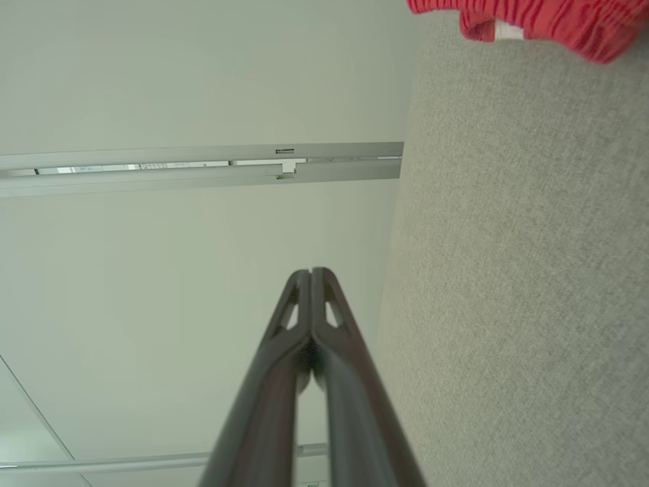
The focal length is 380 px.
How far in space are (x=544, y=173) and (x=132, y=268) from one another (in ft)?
2.234

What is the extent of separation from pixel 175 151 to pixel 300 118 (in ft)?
0.666

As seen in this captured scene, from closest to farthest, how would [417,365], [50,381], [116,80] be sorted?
[417,365] < [116,80] < [50,381]

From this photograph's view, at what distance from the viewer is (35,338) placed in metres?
0.739

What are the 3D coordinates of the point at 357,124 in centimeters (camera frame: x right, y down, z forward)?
(5.0, -18.4, 59.1)

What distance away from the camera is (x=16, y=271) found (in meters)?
0.657

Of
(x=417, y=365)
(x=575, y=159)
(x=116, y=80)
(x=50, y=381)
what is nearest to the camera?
(x=575, y=159)

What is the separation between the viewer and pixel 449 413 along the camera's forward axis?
1.003ft

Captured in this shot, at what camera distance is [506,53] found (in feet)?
0.746

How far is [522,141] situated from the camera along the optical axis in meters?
0.211

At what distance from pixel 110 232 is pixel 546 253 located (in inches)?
26.08

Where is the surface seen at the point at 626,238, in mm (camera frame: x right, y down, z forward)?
(116, -2, 150)

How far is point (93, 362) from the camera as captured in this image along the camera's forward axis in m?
0.788

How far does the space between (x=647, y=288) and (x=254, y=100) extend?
0.522 m

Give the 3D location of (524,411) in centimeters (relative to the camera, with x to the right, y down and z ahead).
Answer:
(10.9, 9.2, 21.0)

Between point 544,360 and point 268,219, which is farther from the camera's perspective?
point 268,219

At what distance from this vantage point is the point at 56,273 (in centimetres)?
66.8

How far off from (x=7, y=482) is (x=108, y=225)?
0.984 m

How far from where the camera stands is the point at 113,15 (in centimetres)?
48.1

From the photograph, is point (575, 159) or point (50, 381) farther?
point (50, 381)

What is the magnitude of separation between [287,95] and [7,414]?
101.7 cm

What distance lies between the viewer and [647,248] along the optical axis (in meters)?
0.142

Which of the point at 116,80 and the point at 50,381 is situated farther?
the point at 50,381
